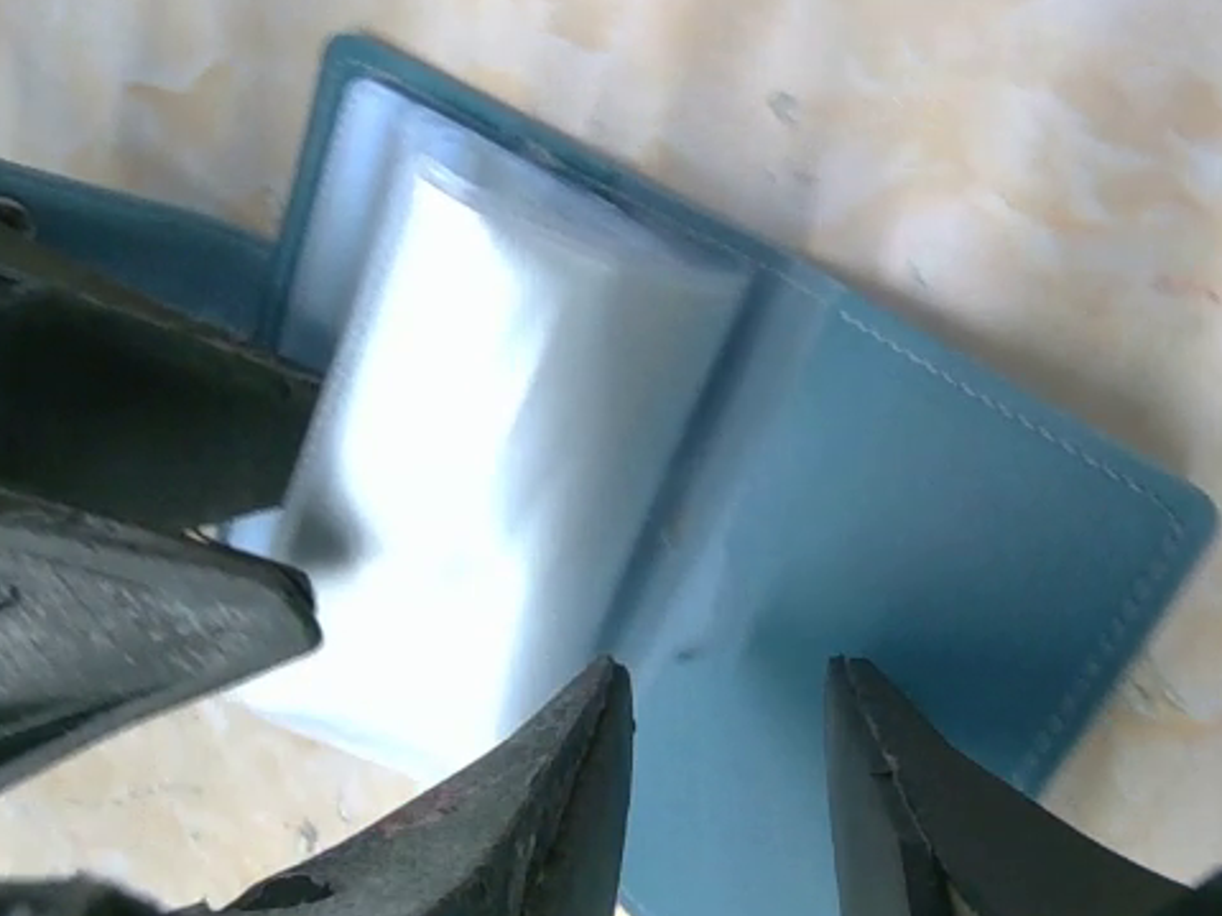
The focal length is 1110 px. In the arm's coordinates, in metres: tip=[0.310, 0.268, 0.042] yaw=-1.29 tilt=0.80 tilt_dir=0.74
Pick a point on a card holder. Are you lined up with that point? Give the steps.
Card holder: at (891, 516)
Where the gripper would land, going straight down: (794, 634)
Gap right in the image: about 0.016 m
Gap up in the image: about 0.019 m
Image right, in the arm's axes = (cos(yaw), sin(yaw)) = (cos(-1.29), sin(-1.29)) = (0.277, -0.961)
Image up, in the arm's axes = (-sin(yaw), cos(yaw)) = (0.961, 0.277)
Move = gap right * image right + gap up * image up = 0.016 * (0.277, -0.961) + 0.019 * (0.961, 0.277) = (0.023, -0.010) m
Goal = tip + move = (0.310, 0.268) + (0.023, -0.010) = (0.333, 0.258) m
Length of the move = sqrt(0.023^2 + (-0.010)^2) = 0.025 m
Lined up (within 0.02 m)? 0.025 >= 0.02, so no
